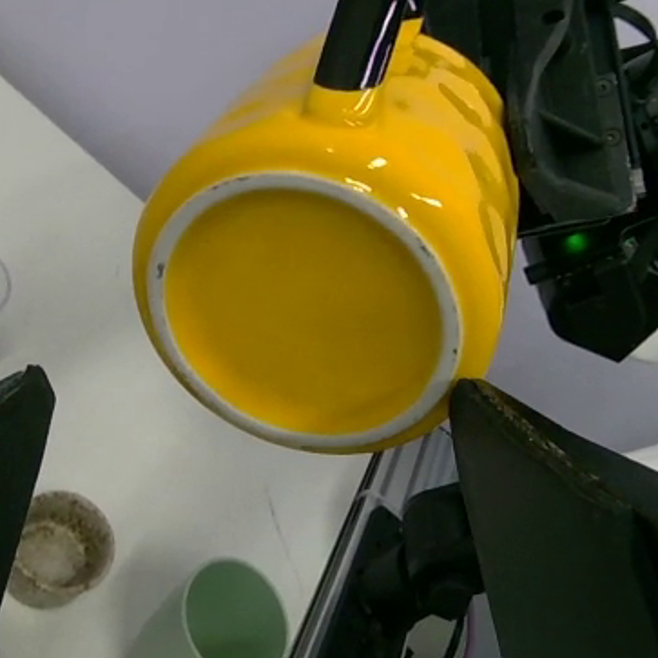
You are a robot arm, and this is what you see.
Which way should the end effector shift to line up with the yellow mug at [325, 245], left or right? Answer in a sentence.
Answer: With the gripper as reference, the yellow mug sits to the right.
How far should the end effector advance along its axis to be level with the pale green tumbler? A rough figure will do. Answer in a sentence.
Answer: Moving straight along its axis, the tool tip reaches the level of the pale green tumbler after 7 cm.
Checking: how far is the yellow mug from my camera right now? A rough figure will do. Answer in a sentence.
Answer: The depth of the yellow mug is 14 cm.
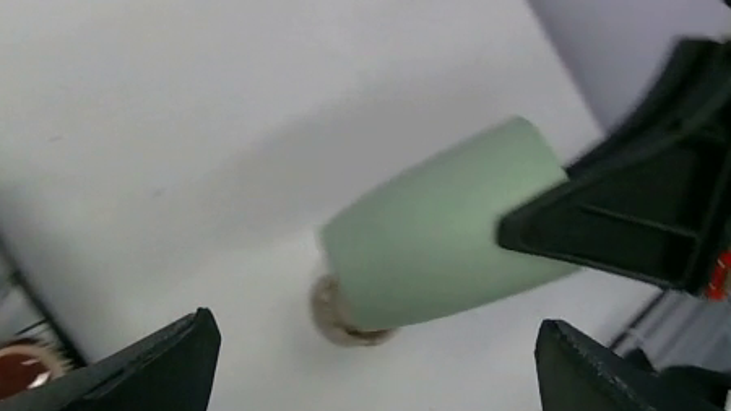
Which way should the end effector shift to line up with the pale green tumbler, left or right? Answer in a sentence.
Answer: With the gripper as reference, the pale green tumbler sits to the right.
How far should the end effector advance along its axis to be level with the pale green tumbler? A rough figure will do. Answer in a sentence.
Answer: Moving straight along its axis, the tool tip reaches the level of the pale green tumbler after 9 cm.
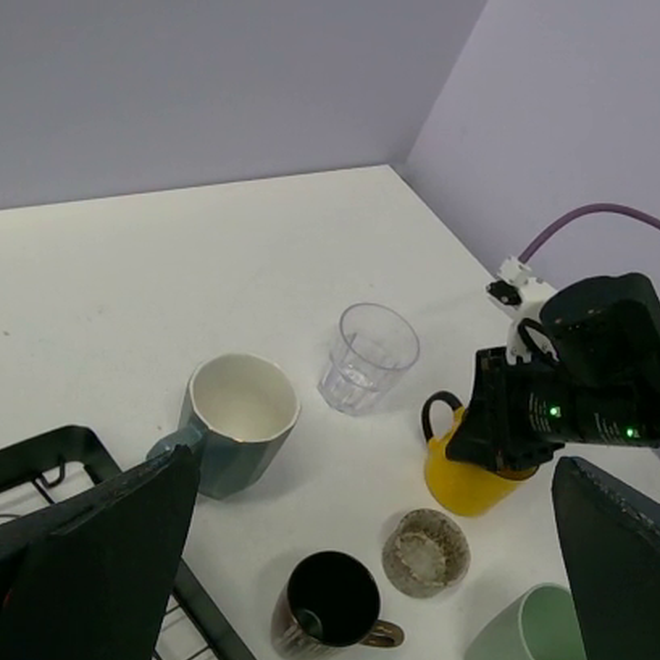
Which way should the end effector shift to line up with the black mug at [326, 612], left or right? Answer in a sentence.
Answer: With the gripper as reference, the black mug at [326, 612] sits to the left.
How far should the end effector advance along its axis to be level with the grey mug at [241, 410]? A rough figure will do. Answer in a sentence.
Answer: Moving straight along its axis, the tool tip reaches the level of the grey mug at [241, 410] after 23 cm.
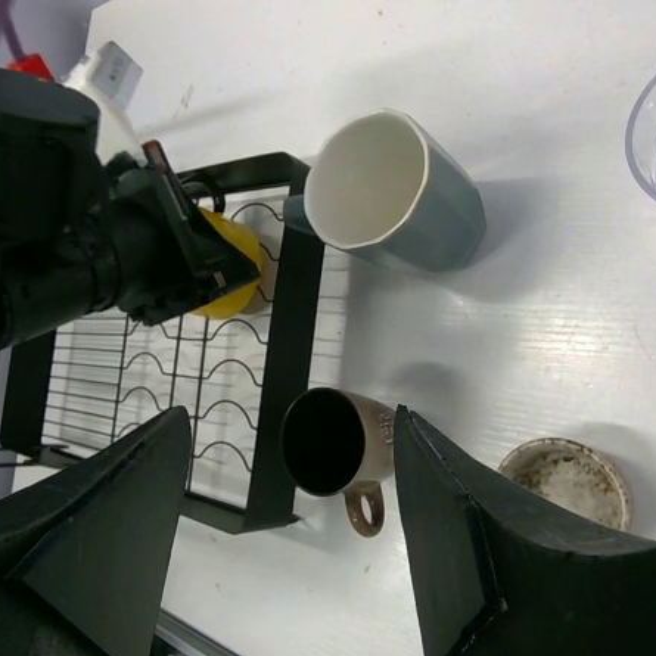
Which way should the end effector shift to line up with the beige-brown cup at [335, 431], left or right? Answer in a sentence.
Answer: With the gripper as reference, the beige-brown cup at [335, 431] sits to the right.
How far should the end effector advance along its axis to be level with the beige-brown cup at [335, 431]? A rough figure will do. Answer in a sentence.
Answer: Moving straight along its axis, the tool tip reaches the level of the beige-brown cup at [335, 431] after 13 cm.
